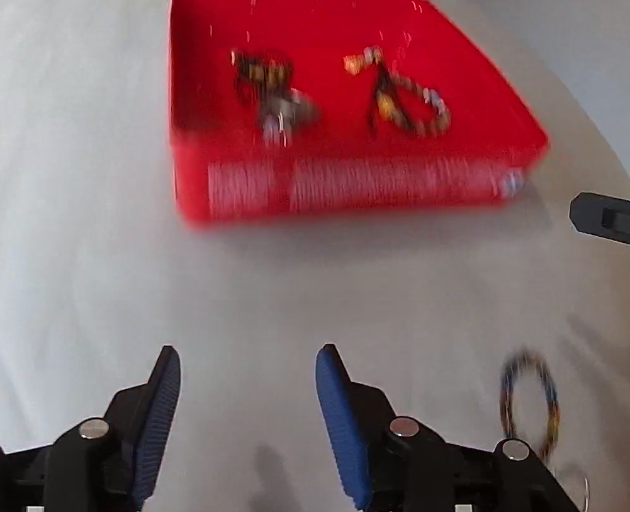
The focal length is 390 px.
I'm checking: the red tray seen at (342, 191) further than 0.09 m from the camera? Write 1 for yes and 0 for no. 1
